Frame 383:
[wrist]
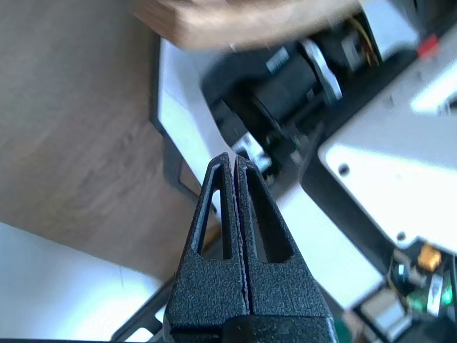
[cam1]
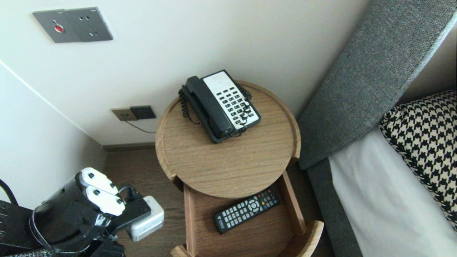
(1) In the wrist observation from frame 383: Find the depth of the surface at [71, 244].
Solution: 89.4 cm.
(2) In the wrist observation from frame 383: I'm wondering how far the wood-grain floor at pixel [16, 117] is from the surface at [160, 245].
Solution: 56.4 cm.
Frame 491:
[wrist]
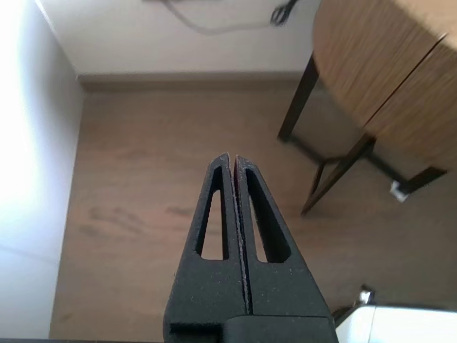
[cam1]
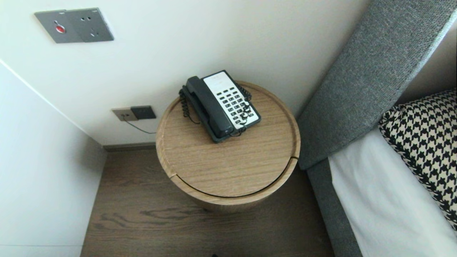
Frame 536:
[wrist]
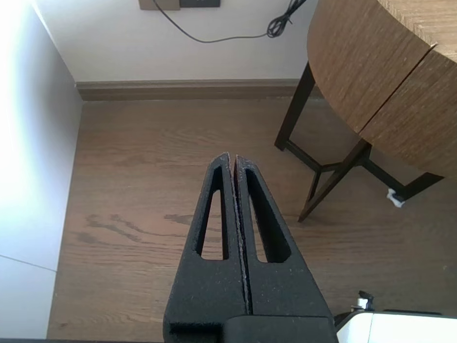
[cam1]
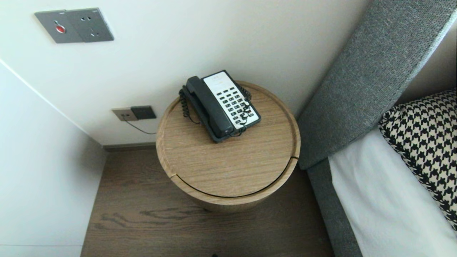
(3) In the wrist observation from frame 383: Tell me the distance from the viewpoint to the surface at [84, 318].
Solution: 75.0 cm.
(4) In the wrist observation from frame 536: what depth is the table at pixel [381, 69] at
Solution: 36.9 cm.
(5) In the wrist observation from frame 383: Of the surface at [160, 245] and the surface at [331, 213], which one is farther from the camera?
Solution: The surface at [160, 245].
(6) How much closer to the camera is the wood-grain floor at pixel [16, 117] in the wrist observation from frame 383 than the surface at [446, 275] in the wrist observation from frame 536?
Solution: 15.8 cm.
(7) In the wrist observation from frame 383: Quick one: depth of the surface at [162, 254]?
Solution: 104.3 cm.
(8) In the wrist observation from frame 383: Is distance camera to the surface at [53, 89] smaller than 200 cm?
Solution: Yes.
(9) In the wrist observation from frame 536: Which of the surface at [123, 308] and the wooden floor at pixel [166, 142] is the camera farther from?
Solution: The wooden floor at pixel [166, 142].
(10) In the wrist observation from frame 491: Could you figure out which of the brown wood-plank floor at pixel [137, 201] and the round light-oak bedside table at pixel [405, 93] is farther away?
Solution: The brown wood-plank floor.
